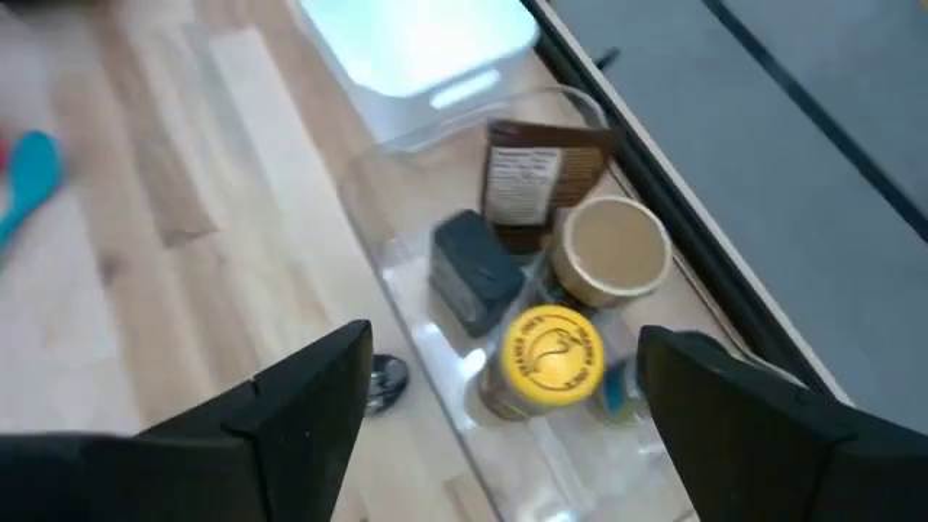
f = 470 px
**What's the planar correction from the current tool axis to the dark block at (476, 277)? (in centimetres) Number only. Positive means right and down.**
(-0.4, 4.6)

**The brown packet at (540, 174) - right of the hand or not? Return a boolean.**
True

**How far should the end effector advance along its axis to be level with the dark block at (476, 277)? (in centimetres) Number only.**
15.1

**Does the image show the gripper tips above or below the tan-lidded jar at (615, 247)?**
Below

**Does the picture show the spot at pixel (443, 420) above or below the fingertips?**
Below

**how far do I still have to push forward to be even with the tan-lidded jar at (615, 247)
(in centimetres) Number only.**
14.1

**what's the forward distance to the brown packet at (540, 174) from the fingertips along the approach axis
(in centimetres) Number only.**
19.0

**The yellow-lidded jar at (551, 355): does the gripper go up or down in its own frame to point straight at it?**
down

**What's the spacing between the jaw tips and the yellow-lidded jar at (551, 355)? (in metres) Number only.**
0.122

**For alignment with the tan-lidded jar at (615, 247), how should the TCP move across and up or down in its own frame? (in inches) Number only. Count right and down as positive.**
(2.7, 1.0)

